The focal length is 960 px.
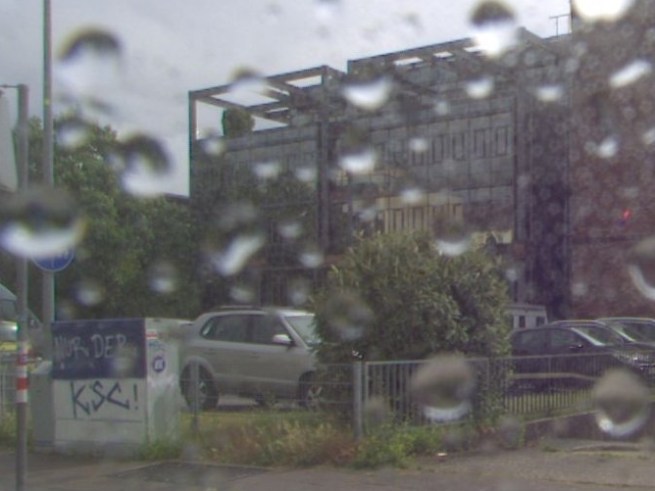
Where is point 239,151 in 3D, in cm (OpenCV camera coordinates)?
(-538, -575, 6586)

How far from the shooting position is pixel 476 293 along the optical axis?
1274 centimetres

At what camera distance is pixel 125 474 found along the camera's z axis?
39.4 ft

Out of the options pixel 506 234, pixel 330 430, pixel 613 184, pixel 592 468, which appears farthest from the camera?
pixel 506 234

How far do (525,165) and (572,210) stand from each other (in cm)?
401

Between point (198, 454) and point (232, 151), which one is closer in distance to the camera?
point (198, 454)

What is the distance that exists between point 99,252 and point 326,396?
46.6 metres

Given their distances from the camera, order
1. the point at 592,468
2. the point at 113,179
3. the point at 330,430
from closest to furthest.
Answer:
the point at 592,468 < the point at 330,430 < the point at 113,179

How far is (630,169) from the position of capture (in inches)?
1852

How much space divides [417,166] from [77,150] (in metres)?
22.6

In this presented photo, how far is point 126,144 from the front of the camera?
2769 inches

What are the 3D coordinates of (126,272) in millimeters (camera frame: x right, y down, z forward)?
(-11077, 1636, 58213)

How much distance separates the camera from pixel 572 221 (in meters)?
48.8

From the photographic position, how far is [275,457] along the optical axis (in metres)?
10.8

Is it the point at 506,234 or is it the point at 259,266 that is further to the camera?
the point at 259,266

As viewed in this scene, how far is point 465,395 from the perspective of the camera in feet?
42.0

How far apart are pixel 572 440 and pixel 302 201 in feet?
157

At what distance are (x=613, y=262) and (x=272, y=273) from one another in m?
23.9

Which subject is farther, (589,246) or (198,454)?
(589,246)

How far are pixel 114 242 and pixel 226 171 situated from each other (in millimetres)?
10984

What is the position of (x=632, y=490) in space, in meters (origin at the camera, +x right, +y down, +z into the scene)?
(2.80, 2.17, 8.45)

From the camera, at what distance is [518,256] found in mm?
50698

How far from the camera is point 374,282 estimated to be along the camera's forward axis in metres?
12.6
